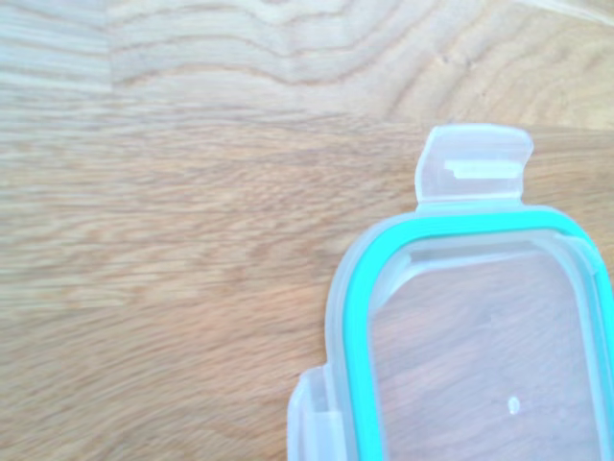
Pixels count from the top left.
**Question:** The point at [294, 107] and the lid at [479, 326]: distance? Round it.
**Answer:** ~0.10 m

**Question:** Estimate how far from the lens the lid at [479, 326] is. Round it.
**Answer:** Close to 0.19 m.

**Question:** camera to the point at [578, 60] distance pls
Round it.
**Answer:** About 0.25 m from the camera.

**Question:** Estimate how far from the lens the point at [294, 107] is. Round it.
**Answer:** 0.17 m from the camera.

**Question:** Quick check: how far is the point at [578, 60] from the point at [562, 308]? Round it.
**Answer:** Roughly 0.11 m in a straight line.

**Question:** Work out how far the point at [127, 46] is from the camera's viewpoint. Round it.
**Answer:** Around 0.14 m.

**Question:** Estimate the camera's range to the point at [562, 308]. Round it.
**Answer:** Estimated at 0.22 m.

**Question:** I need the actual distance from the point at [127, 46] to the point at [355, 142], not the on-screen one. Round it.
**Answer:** I'd say 0.07 m.

